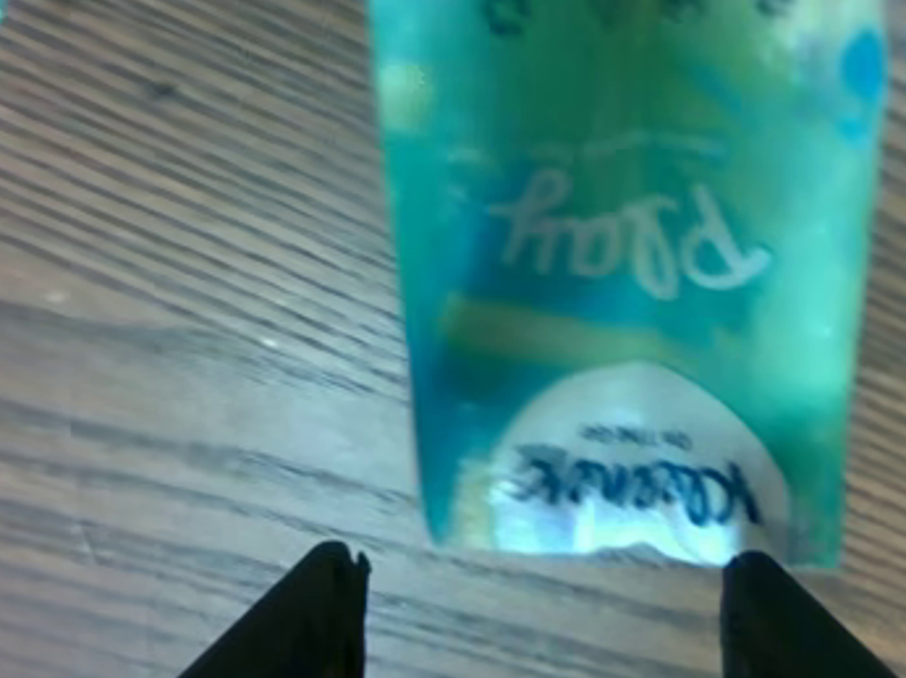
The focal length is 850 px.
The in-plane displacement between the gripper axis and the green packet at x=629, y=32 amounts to 6 millimeters right and 60 millimeters up.
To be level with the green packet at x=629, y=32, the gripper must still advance 8 millimeters.
